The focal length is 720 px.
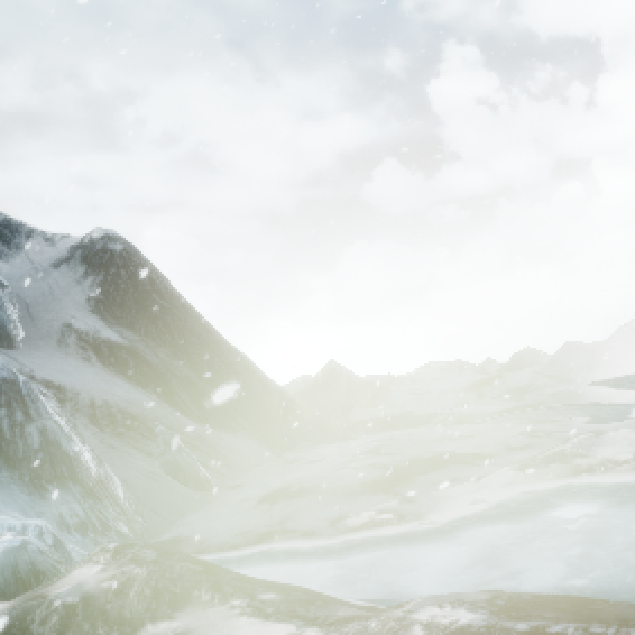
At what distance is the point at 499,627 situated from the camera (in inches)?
209

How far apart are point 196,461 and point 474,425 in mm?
10364

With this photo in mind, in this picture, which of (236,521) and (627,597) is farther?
(236,521)

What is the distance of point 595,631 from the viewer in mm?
4808

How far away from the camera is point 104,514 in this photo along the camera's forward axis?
15.0 meters

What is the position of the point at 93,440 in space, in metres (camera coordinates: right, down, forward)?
(-6.04, 3.51, 20.59)

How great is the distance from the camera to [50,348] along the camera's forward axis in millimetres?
24706

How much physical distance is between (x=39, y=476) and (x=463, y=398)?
31016 millimetres

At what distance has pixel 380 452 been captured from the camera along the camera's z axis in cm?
2270

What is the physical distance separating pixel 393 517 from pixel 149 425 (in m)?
10.6

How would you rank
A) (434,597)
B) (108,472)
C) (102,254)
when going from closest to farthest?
(434,597)
(108,472)
(102,254)

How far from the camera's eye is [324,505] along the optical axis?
1565 cm

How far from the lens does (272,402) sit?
99.0 ft

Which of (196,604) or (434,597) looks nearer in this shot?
(434,597)

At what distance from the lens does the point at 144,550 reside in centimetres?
937

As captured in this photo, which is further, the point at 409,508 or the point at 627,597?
the point at 409,508

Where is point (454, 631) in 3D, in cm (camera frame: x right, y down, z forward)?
(110, 251, 547)

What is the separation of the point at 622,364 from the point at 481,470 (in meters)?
33.0

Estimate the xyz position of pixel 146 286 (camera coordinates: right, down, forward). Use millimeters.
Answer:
(-6627, -1115, 30088)

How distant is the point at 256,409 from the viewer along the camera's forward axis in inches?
1130

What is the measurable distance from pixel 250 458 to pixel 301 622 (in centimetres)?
1634

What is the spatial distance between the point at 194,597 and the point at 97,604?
1087 mm

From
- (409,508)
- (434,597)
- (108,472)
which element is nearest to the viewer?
(434,597)
